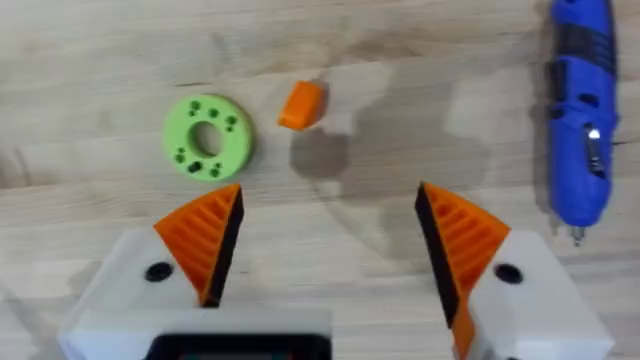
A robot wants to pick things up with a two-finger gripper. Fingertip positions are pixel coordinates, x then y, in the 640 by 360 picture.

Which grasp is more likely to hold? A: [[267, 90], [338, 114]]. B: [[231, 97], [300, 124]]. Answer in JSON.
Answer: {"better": "A", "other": "finger_hits_object"}

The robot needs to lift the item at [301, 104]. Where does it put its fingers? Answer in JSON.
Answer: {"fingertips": [[278, 96], [326, 113]]}

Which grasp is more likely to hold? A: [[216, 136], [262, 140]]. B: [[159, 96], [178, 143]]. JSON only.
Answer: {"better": "A", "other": "finger_hits_object"}

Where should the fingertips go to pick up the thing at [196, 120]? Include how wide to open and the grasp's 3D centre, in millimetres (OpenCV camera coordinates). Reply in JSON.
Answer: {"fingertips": [[197, 85], [212, 134]], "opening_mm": 51, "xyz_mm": [-123, -66, 375]}

